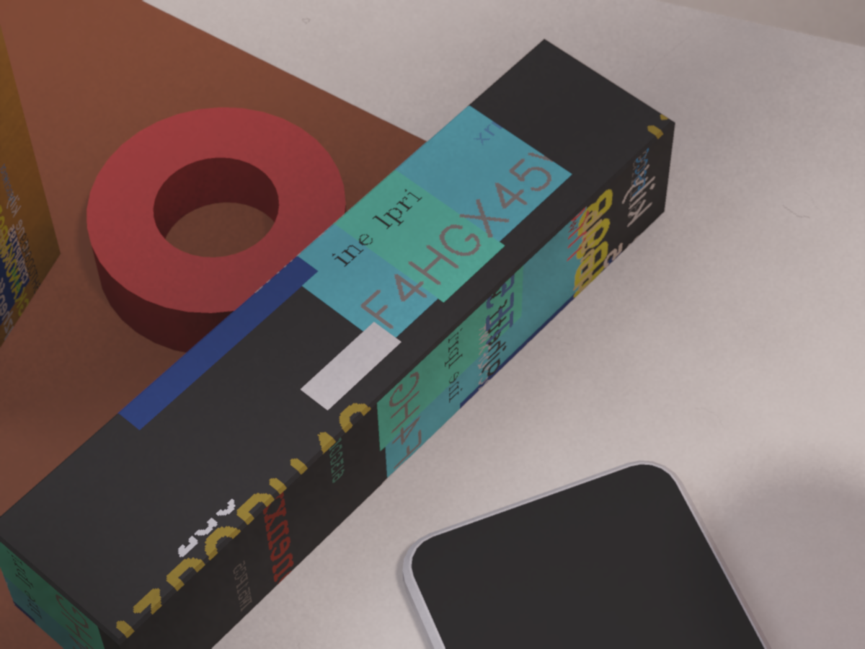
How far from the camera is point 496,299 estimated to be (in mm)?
511

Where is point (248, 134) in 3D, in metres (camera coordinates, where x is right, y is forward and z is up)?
(-0.048, 0.560, 0.049)

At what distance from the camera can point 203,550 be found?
0.469 metres

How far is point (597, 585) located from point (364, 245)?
0.320 feet

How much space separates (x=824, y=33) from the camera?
149.6 centimetres

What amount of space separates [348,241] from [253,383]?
4.5cm

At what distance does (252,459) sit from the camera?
0.482 metres

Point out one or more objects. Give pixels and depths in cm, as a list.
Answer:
- box (339,365): 49.6 cm

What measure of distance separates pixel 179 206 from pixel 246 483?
4.38 inches

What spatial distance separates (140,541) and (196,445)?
0.087ft

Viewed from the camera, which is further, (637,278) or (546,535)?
(637,278)

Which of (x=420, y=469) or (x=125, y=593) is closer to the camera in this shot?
(x=125, y=593)

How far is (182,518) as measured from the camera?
474mm

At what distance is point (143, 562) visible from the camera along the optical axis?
468mm

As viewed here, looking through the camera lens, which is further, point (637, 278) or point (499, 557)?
point (637, 278)

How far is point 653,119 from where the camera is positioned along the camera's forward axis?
0.536 meters

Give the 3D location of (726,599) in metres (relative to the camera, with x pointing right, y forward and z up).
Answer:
(0.067, 0.494, -0.063)

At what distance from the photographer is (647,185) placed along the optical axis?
546 mm
